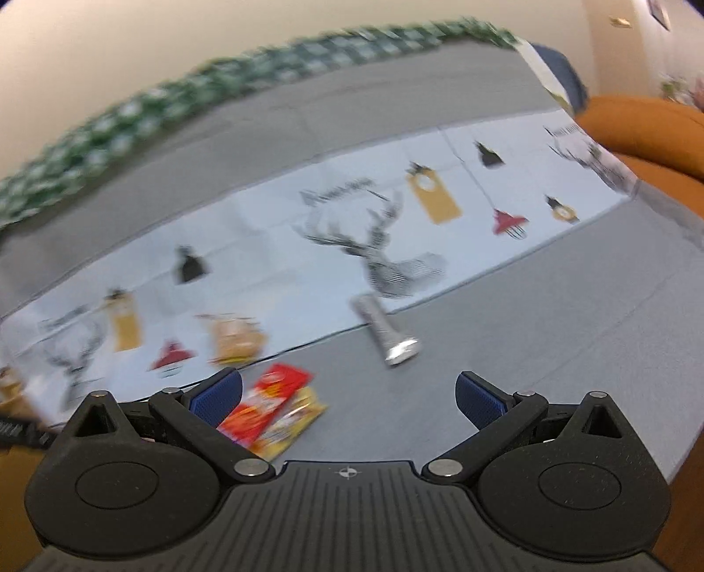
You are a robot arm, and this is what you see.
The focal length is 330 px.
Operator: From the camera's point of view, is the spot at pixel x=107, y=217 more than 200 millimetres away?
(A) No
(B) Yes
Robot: B
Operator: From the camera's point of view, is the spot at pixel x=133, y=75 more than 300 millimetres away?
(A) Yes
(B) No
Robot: A
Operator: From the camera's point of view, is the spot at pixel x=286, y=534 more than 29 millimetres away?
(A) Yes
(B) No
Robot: A
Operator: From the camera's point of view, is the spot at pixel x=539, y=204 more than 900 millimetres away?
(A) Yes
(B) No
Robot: B
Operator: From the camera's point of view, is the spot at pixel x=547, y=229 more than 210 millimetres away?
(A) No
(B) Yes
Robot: B
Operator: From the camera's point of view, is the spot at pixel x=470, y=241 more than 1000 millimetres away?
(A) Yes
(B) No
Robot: B
